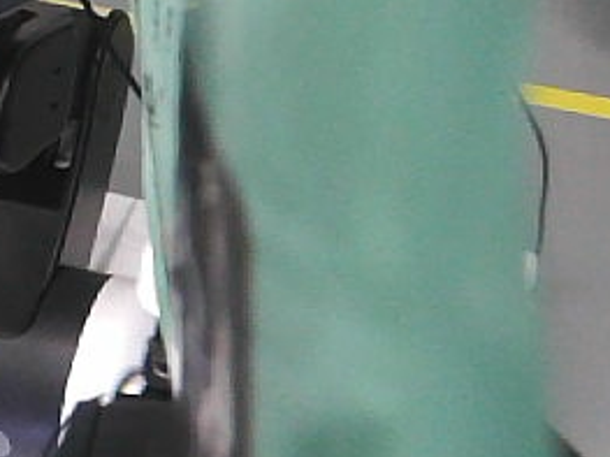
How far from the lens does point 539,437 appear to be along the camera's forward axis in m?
0.082

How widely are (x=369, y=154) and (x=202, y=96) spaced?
0.015m

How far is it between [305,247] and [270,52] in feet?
0.040

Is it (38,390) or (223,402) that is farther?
(38,390)

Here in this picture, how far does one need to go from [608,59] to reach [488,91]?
2.059m

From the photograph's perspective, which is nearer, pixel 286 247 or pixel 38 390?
pixel 286 247

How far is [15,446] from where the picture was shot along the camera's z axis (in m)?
0.923

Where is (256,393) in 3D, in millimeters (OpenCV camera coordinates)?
(-3, 11, 73)

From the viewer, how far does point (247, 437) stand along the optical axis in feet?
0.250

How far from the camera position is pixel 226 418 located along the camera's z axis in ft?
0.252

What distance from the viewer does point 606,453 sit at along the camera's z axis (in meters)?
1.456

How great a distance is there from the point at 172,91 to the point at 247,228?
1.9cm

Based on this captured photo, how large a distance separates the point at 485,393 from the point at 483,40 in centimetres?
2.4

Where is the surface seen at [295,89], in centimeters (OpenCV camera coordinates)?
(-0.1, -0.8, 6.8)

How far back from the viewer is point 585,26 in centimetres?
210.6

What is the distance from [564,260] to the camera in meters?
1.672

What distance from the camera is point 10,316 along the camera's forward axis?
0.920 meters

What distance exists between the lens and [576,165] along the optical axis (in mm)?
1820

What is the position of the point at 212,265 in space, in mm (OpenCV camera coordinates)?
(-6, 2, 76)

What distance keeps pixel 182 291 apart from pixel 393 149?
22 mm

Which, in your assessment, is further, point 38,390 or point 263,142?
point 38,390
